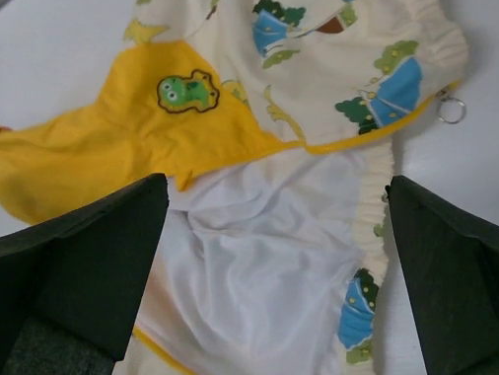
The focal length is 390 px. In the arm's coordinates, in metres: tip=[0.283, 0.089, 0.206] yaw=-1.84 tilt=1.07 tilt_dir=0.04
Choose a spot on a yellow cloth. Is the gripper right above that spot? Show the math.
Yellow cloth: at (47, 170)
Going straight down, the gripper lands at: (402, 182)
Offset right in the picture: about -0.377 m
Offset up in the picture: about 0.012 m
Picture right, in the arm's axes = (cos(yaw), sin(yaw)) = (cos(-1.84), sin(-1.84)) = (-0.266, -0.964)
Picture up, in the arm's axes = (-sin(yaw), cos(yaw)) = (0.964, -0.266)
Move = offset right * picture right + offset up * picture up = -0.377 * (-0.266, -0.964) + 0.012 * (0.964, -0.266) = (0.112, 0.360) m
New position = tip + move = (0.283, 0.089) + (0.112, 0.360) = (0.395, 0.449) m
Length of the move = sqrt(0.112^2 + 0.360^2) = 0.377 m
Lined up (within 0.02 m)? 0.377 >= 0.02, so no
